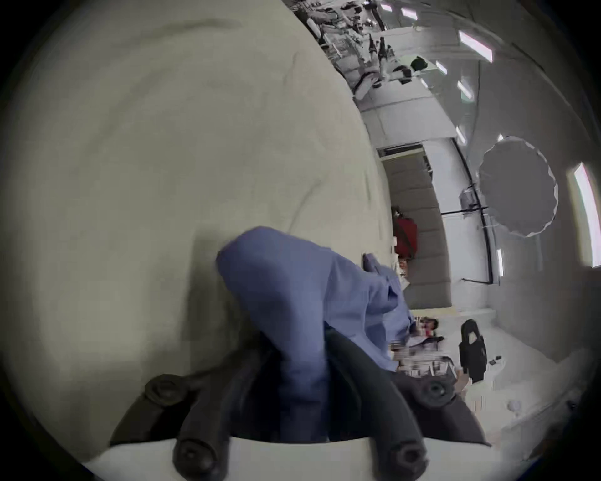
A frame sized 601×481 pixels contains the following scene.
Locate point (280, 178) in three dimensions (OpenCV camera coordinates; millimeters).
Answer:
(-14, -45, 121)

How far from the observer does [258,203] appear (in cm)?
10.0

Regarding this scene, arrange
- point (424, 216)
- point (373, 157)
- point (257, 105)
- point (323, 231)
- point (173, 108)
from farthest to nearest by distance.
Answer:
1. point (424, 216)
2. point (373, 157)
3. point (323, 231)
4. point (257, 105)
5. point (173, 108)

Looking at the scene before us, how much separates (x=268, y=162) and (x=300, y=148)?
0.192 ft

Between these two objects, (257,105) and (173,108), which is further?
(257,105)

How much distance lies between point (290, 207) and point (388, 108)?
3616mm

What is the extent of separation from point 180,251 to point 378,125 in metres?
3.412

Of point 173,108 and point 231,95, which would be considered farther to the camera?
point 231,95

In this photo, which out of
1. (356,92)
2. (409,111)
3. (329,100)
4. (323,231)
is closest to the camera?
(323,231)

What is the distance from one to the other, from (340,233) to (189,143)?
0.179 meters

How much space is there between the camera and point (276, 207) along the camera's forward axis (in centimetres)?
11.4

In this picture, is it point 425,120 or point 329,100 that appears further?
point 425,120

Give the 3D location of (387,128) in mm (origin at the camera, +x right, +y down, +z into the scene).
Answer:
(1451, -1893, 2372)

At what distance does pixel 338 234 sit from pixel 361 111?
366.3 centimetres

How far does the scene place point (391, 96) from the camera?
2.339 meters

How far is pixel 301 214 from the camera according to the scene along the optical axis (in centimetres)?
14.0

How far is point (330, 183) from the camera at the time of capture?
7.99 inches

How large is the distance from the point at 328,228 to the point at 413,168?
4.262 feet

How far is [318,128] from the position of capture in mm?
203

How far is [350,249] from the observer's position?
23.5 cm

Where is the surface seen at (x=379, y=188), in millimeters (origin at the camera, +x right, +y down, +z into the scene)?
(331, -220, 682)

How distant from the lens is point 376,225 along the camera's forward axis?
0.456 meters

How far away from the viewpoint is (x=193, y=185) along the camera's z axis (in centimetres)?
6.7
